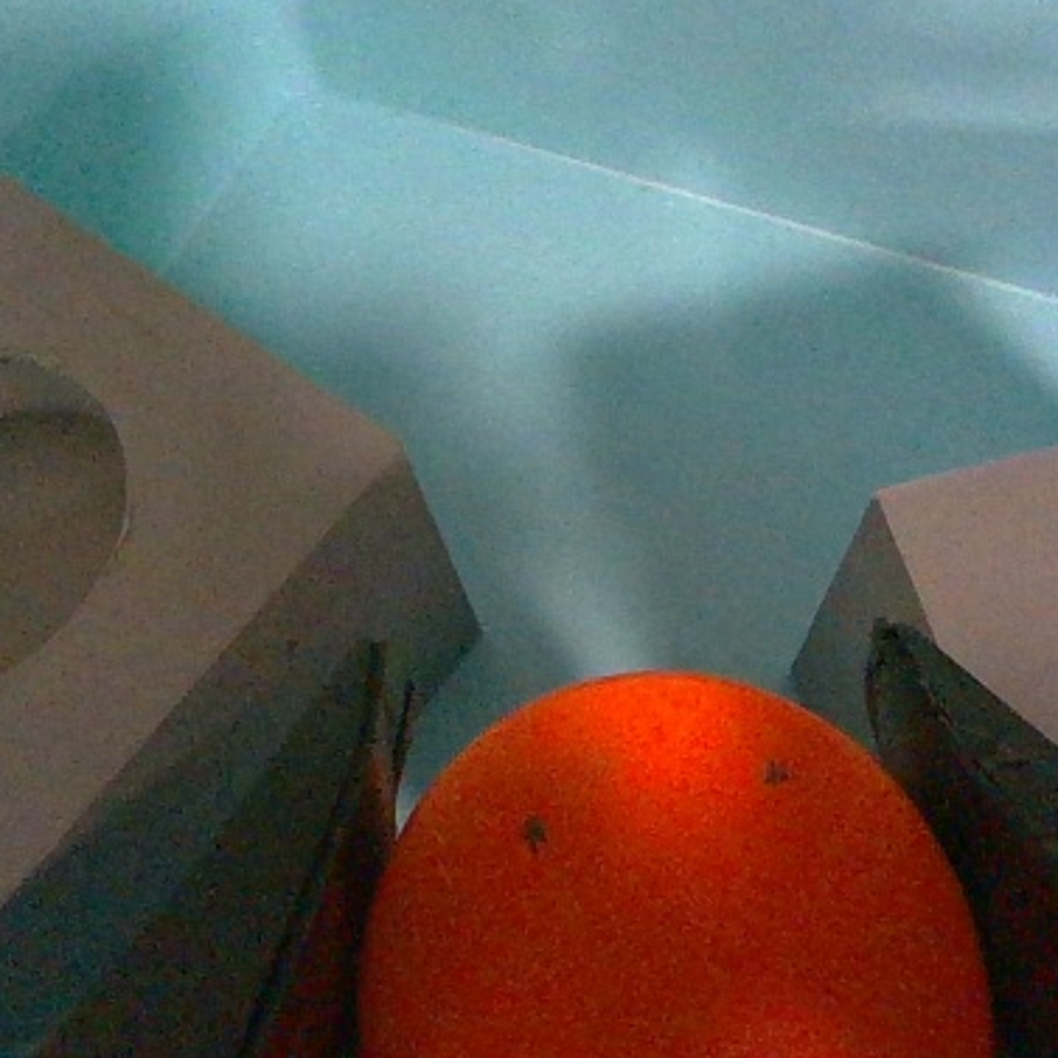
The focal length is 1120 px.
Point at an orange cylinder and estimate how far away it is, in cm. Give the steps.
Position in the image: (680, 885)
Edges: (385, 871), (952, 871)
Span in the image = 952 − 385 = 567 px
Real span ≈ 4.1 cm
Depth = focal length × real span / span in the image = 1120 × 4.1 / 567 = 8.1 cm
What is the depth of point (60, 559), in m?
0.154
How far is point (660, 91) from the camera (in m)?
0.248
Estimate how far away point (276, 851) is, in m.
0.072
